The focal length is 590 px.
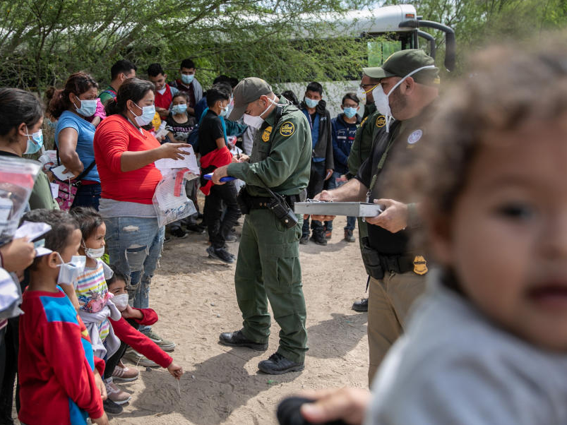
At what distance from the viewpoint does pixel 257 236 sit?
4.64 metres

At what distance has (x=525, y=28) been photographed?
3.47 ft

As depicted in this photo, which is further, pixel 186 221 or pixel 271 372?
pixel 186 221

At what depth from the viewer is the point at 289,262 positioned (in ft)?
15.0

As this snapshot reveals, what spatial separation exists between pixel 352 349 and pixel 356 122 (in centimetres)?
476

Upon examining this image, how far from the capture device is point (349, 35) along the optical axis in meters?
9.70

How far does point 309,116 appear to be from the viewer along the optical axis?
8.61 meters

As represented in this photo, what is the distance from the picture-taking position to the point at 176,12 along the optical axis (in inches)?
317

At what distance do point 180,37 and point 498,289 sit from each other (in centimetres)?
841

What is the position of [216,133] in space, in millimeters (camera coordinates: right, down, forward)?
(-829, -972, 7286)

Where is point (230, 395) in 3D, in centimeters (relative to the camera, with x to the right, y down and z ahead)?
(-39, 134, 435)

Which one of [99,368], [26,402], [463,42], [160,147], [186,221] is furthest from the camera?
[463,42]

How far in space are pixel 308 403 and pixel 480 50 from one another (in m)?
0.70

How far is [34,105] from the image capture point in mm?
2904

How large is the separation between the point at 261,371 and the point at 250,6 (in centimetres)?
575

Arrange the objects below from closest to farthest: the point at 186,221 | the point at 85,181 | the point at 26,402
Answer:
the point at 26,402 → the point at 85,181 → the point at 186,221

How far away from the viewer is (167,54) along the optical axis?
340 inches

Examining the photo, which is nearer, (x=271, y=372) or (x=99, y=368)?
(x=99, y=368)

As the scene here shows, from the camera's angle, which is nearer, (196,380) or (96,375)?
(96,375)

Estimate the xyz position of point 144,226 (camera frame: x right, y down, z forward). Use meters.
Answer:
(-1.03, 0.10, 4.37)

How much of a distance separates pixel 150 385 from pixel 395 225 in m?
2.47

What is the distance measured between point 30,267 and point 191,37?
6.60 meters

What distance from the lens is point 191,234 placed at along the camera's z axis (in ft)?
28.0
